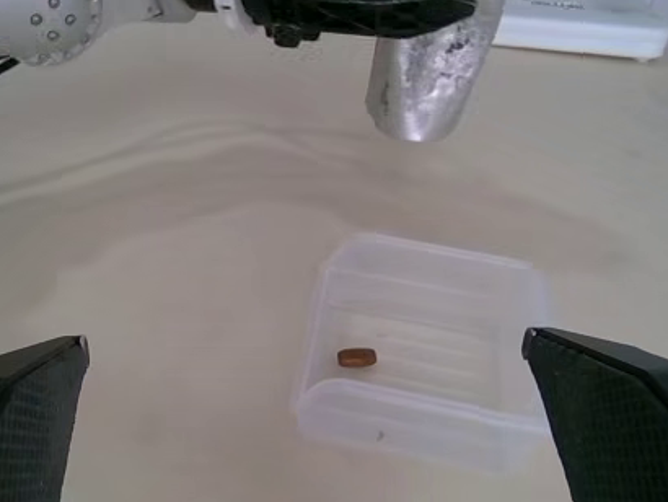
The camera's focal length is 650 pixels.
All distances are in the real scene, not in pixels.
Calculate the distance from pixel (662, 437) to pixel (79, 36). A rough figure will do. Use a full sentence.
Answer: The actual distance between pixel (662, 437) and pixel (79, 36) is close to 30 centimetres.
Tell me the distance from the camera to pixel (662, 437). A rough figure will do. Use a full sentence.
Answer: In this image, the depth of pixel (662, 437) is roughly 7 centimetres.
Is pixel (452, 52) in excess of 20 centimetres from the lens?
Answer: yes
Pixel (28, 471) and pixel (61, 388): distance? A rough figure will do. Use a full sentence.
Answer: A straight line from pixel (28, 471) to pixel (61, 388) would be 2 centimetres long.
